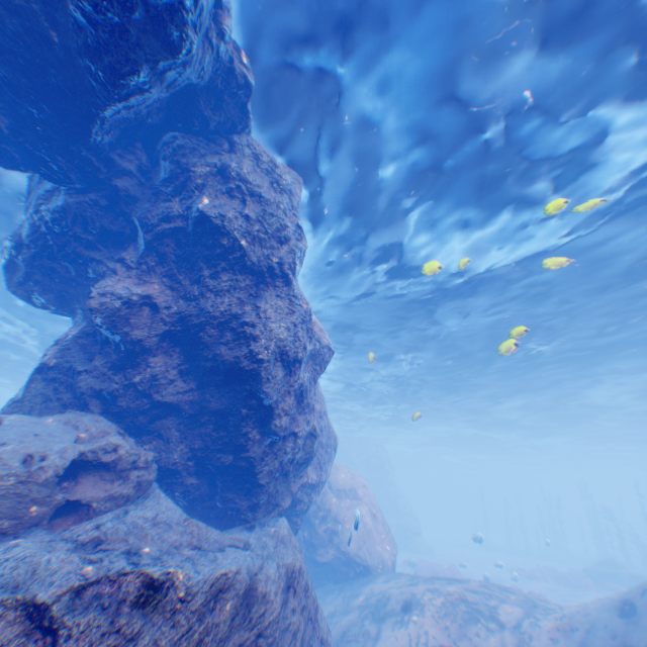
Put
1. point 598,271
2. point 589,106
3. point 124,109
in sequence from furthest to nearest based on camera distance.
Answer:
point 598,271
point 589,106
point 124,109

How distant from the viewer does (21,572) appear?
145 inches

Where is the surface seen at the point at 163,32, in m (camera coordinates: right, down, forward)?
(-2.31, -4.19, 4.67)

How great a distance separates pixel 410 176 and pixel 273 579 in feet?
33.9

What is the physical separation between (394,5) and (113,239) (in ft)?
25.5

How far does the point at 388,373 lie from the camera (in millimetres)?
23766

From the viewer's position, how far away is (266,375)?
721 cm

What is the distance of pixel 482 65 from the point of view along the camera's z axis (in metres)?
7.09

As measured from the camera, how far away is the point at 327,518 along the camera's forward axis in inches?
581

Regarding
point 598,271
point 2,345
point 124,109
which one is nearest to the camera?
point 124,109

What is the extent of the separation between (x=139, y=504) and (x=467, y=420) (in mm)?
34494

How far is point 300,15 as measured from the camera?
258 inches

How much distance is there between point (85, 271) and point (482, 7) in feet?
33.7

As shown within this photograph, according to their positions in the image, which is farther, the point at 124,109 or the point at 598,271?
the point at 598,271

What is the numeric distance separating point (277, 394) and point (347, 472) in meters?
13.2

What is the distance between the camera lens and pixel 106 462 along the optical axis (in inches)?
246

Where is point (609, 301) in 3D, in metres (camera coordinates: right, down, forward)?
(12.72, -0.97, 14.41)

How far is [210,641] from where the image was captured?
14.7 ft

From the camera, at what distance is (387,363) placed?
72.5 feet

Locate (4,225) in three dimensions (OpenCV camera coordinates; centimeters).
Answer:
(-1229, -376, 1246)

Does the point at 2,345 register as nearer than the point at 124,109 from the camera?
No

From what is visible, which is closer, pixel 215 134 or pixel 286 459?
pixel 215 134

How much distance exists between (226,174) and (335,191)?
375 centimetres
